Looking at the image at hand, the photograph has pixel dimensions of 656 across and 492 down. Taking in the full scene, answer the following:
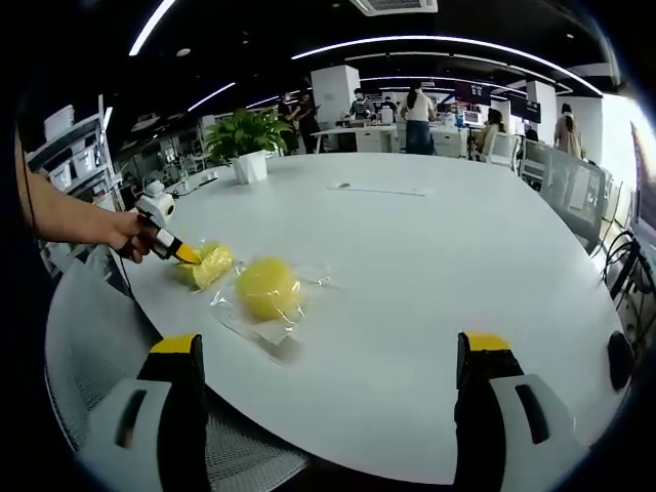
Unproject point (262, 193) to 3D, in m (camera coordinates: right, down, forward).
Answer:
(-0.232, -0.172, 0.715)

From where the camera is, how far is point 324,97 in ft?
15.140

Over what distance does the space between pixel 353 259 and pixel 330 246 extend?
0.189ft

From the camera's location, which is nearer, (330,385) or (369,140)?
(330,385)

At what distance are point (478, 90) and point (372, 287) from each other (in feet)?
11.224

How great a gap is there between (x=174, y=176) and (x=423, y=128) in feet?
19.823

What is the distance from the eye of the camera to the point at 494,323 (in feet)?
0.612

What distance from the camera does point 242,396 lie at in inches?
6.11

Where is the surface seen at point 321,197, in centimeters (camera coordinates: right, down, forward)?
(-2.4, -13.0, 61.1)

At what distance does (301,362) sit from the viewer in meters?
0.191

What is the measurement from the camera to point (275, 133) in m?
0.801

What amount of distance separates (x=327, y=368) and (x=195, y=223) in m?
0.595

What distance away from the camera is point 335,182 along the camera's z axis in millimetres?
700

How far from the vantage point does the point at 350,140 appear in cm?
416.8

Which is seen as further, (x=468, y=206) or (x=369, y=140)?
(x=369, y=140)

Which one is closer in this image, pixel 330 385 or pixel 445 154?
pixel 330 385

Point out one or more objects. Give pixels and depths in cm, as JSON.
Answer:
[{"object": "round block", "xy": [268, 288], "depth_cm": 24.0}, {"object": "square block", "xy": [208, 264], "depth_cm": 32.0}]

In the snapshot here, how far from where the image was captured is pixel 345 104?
14.835 ft
